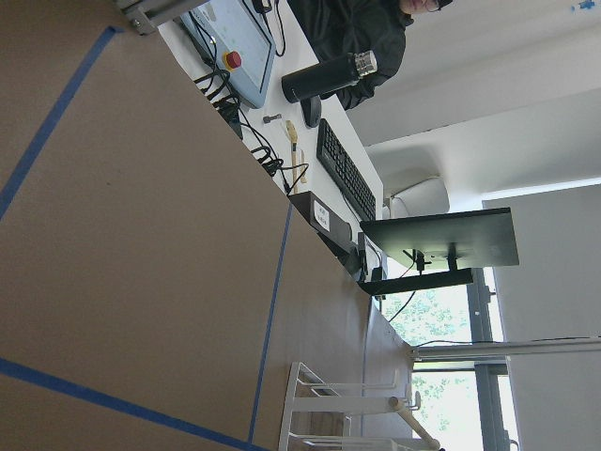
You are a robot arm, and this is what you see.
### Of the monitor at (235,27) and the black bottle at (339,72), which has the smaller depth? Tell me briefly.
The monitor, I think.

### How long is it, the black bottle at (339,72), in inches? Tell me briefly.
Around 9 inches long.

### Edge to edge, how wide is the black bottle at (339,72), in inches? Tell me briefly.
3 inches

